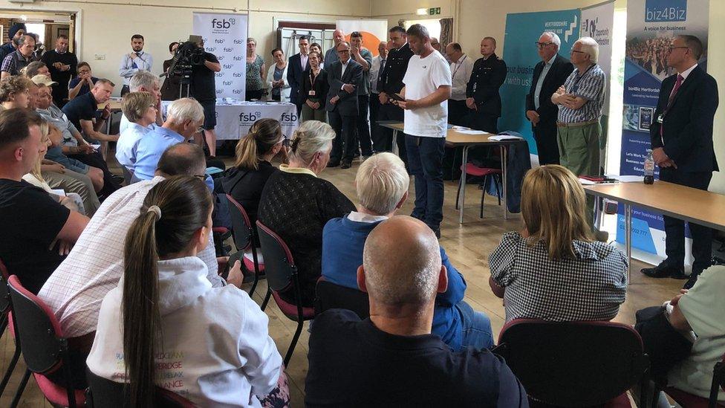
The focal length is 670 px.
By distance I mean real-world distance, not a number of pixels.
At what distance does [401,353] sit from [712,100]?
155 inches

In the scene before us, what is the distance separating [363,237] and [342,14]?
11.3 meters

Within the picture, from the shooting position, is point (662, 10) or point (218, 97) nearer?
point (662, 10)

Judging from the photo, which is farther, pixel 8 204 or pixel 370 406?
pixel 8 204

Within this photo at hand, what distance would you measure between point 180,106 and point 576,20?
5.02 metres

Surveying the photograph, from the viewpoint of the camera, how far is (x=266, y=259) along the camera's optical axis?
298 cm

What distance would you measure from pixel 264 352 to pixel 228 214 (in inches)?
102

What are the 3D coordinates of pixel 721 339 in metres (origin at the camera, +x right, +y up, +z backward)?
(1.08, -0.41, -2.02)

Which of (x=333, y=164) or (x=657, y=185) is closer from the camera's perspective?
(x=657, y=185)

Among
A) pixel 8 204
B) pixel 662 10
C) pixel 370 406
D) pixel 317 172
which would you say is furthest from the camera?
pixel 662 10

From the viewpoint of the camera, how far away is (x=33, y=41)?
386 inches

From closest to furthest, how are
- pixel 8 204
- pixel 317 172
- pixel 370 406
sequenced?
pixel 370 406 < pixel 8 204 < pixel 317 172

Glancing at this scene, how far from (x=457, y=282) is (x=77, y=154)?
13.4 feet

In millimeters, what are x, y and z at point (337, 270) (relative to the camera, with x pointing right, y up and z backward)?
(-87, -231, -2352)

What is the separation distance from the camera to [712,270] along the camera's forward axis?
202 cm

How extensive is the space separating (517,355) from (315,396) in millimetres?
841

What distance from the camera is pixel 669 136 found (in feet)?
15.0

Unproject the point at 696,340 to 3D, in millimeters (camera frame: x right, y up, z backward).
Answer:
(1052, -430, -2117)

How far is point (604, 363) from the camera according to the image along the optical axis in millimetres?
2002

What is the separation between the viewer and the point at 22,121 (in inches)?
108

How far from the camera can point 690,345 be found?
2148 mm

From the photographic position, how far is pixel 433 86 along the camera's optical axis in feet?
17.4

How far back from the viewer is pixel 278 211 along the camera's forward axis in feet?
9.76
